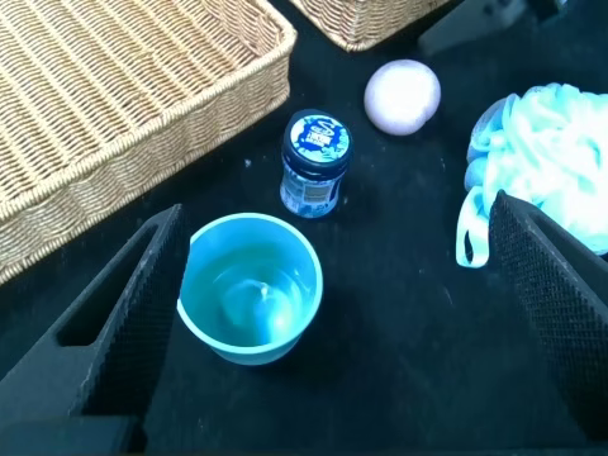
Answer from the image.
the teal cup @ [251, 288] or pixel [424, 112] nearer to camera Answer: the teal cup @ [251, 288]
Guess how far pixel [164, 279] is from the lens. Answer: 9.9 centimetres
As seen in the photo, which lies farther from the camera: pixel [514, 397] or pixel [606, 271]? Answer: pixel [514, 397]
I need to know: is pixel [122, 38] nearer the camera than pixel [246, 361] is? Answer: no
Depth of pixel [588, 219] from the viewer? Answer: 28.1 centimetres
